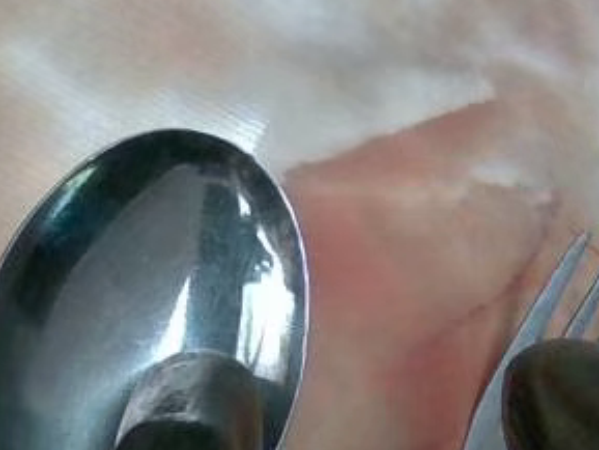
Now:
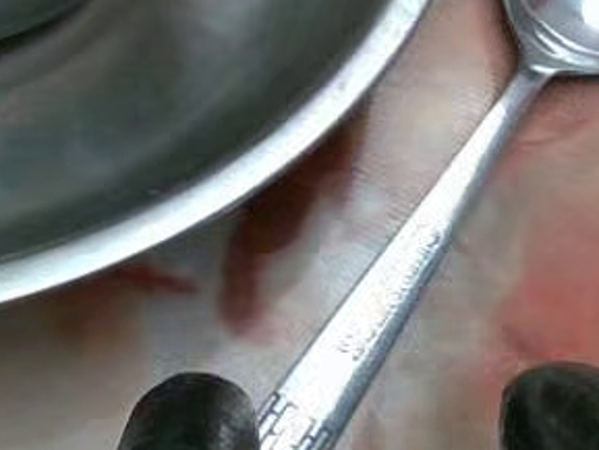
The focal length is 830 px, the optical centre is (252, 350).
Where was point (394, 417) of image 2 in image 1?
out of view
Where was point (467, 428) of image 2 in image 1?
out of view
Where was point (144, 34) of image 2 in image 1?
out of view
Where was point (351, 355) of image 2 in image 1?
out of view
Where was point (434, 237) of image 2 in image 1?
out of view
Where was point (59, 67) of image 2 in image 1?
out of view
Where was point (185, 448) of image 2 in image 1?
on the gripper
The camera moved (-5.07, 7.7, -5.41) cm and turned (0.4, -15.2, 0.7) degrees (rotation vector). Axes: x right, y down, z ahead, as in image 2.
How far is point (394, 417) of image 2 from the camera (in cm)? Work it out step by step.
Same point in image 1: out of view, so can't triangulate
Depth ≈ 12.7 cm
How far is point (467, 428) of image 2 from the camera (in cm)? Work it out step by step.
Same point in image 1: out of view, so can't triangulate
Depth ≈ 12.7 cm
